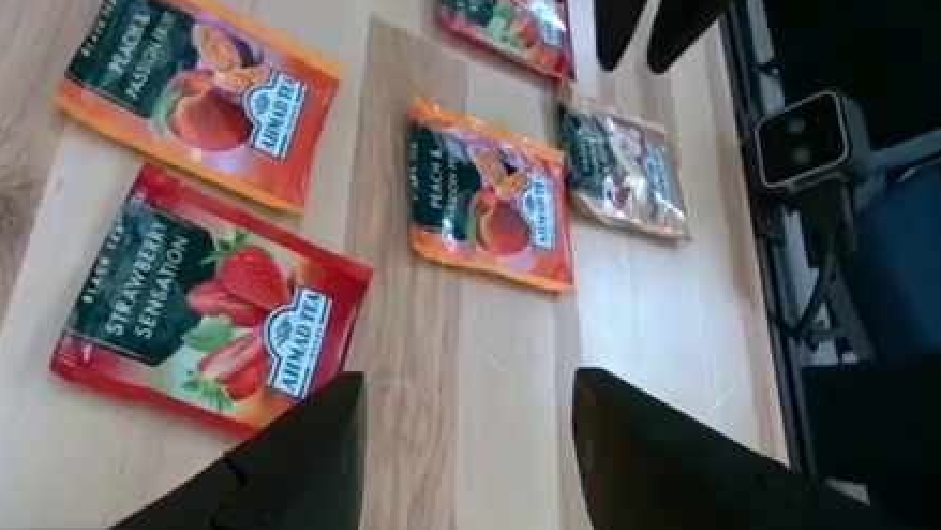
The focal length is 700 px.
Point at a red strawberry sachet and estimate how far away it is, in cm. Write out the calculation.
Pixel: (213, 322)
Endpoints: (171, 411), (262, 218)
Span in the image = √((262 − 171)² + (411 − 218)²) = 213 px
Actual span ≈ 6.2 cm
Depth = focal length × actual span ÷ span in the image = 700 × 6.2 ÷ 213 = 20.4 cm
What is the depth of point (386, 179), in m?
0.246
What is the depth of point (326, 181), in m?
0.231
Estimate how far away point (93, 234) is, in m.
0.184
